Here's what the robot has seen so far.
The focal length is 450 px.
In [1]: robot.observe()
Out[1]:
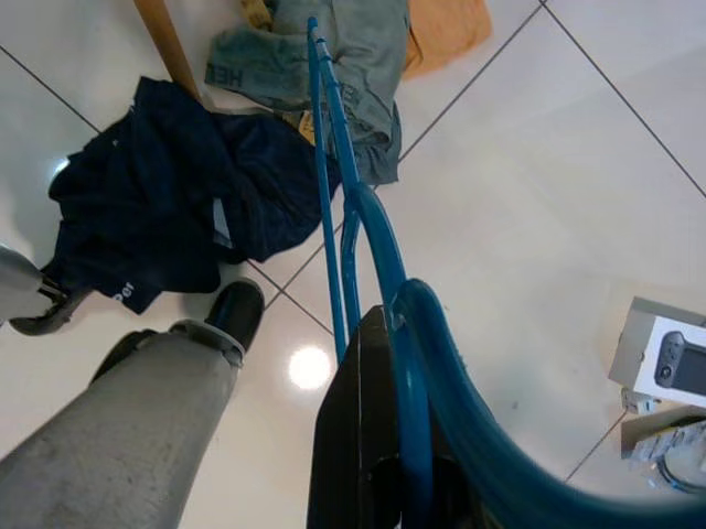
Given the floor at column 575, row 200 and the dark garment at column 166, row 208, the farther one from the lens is the floor.
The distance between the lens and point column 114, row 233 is 53.7 centimetres.
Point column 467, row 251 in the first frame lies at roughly 68.4 centimetres from the camera.
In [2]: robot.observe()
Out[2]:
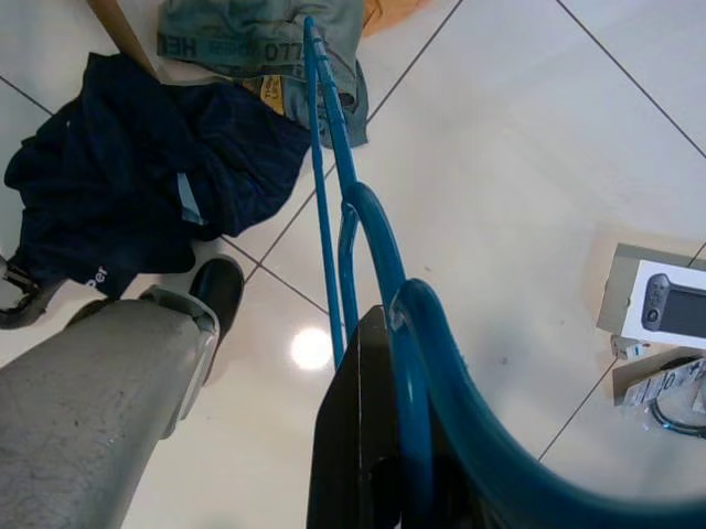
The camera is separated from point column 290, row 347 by 66.8 centimetres.
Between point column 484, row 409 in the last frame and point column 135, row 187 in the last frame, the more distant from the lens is point column 135, row 187 in the last frame.
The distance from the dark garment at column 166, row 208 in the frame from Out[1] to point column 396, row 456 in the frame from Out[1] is 52.8 centimetres.
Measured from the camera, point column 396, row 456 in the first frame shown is 6.3 centimetres away.
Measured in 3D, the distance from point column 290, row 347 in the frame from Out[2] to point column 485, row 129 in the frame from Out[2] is 43.8 centimetres.
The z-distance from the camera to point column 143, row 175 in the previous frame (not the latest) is 51.8 centimetres.
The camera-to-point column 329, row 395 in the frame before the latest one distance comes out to 7.5 centimetres.
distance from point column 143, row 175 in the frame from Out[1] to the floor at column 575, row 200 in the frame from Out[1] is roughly 62.4 centimetres
